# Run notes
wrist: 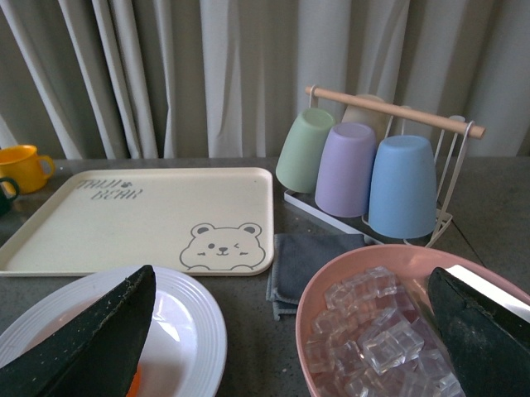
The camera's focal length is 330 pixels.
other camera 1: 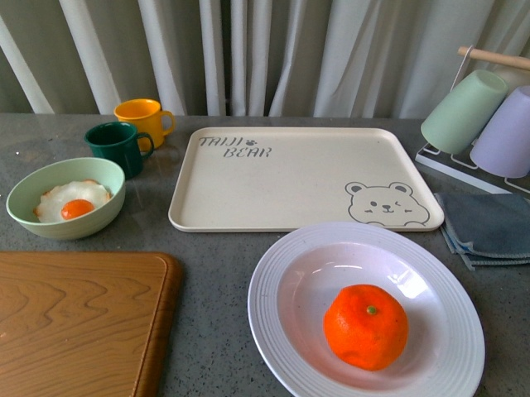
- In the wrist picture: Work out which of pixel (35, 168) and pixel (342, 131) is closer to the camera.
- Pixel (342, 131).
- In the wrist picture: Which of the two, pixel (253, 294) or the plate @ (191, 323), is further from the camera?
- Pixel (253, 294).
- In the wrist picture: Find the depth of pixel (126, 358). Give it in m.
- About 0.083 m.
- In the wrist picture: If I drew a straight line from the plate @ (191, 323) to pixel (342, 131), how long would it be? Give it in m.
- About 0.272 m.
